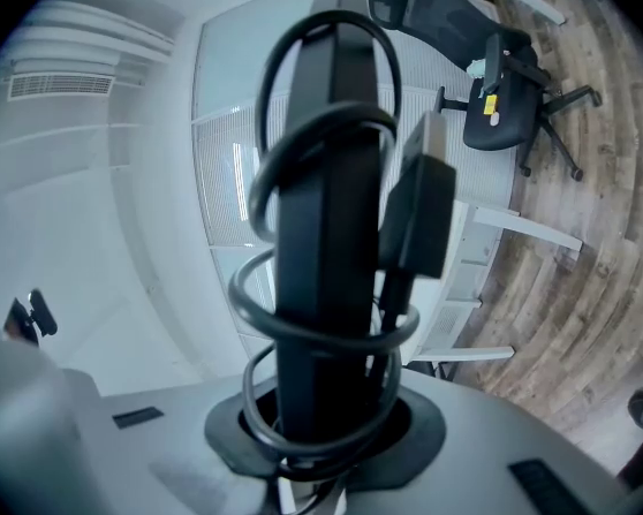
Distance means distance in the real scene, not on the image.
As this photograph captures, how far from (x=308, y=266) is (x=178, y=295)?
2573mm

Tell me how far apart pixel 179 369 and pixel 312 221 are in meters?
3.31

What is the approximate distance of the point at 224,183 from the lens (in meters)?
1.17

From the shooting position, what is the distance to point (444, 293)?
0.58 m

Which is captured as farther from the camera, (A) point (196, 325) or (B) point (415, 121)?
(A) point (196, 325)

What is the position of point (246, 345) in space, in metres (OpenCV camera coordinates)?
(-0.951, 1.077, 1.930)

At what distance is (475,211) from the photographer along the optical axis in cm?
41.4

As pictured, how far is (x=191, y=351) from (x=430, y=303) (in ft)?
10.65

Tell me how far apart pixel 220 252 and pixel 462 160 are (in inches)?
74.64

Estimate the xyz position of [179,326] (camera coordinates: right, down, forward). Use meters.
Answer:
(-2.104, 0.976, 2.051)

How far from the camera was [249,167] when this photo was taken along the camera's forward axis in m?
1.08

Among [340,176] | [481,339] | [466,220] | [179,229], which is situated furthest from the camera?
[179,229]

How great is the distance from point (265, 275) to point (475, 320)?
6.027ft

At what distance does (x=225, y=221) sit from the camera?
4.263 feet

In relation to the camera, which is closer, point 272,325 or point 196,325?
point 272,325

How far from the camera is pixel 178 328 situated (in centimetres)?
202.6

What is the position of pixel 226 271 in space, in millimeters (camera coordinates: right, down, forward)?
(-883, 120, 1510)

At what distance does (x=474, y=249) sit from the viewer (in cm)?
100.7

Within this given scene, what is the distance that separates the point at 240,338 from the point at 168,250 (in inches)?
50.90

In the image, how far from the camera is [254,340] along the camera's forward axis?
1844mm

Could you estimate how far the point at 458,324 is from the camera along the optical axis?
4.043ft

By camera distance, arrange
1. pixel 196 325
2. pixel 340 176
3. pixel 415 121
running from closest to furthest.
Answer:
pixel 340 176 < pixel 415 121 < pixel 196 325

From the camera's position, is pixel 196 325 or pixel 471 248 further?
pixel 196 325
